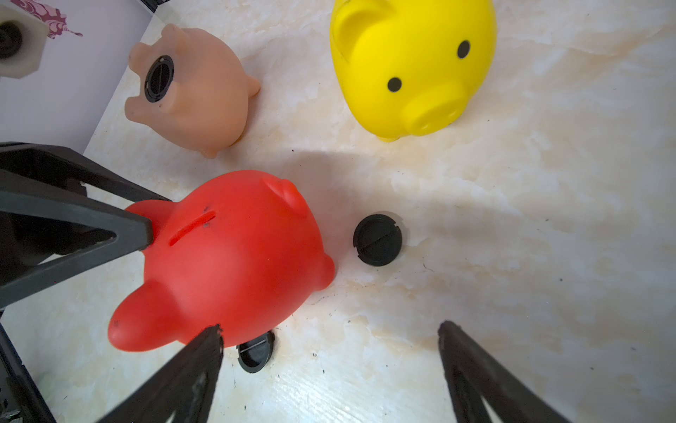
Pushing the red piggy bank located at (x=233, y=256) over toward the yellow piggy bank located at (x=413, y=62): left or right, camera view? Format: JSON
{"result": "right"}

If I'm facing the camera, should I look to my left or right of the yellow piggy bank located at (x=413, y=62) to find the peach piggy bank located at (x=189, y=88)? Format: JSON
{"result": "right"}

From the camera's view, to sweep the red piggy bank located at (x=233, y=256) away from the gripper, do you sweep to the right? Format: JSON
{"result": "no"}

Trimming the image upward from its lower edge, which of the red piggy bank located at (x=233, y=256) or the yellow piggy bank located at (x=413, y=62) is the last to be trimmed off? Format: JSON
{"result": "the yellow piggy bank"}

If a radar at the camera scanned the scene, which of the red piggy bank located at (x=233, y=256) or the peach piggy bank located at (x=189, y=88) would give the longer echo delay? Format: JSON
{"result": "the peach piggy bank"}

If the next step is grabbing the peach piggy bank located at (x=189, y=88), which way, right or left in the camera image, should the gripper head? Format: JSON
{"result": "left"}

